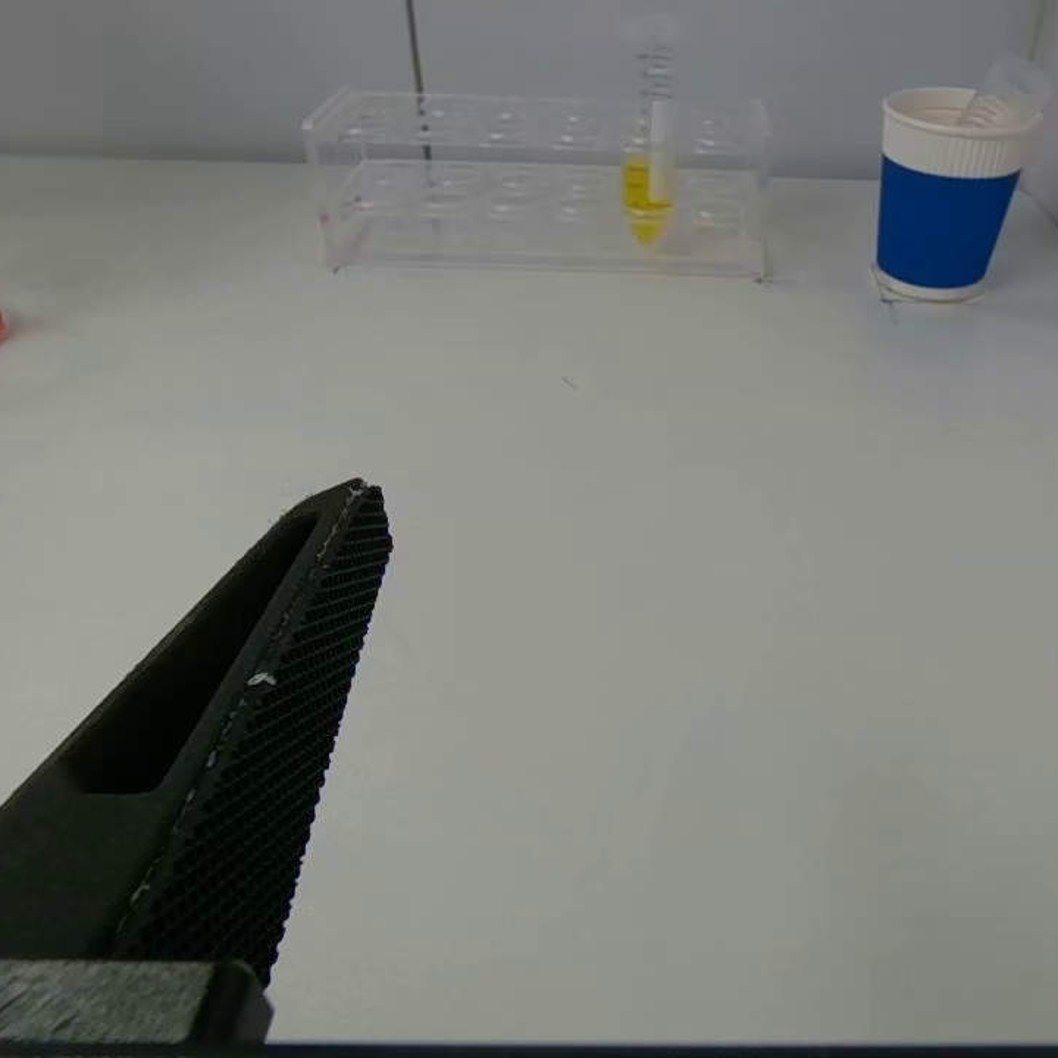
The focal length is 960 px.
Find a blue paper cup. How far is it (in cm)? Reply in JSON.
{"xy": [951, 159], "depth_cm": 45.2}
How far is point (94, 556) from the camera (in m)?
0.324
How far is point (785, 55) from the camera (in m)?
0.629
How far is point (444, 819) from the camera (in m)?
0.249
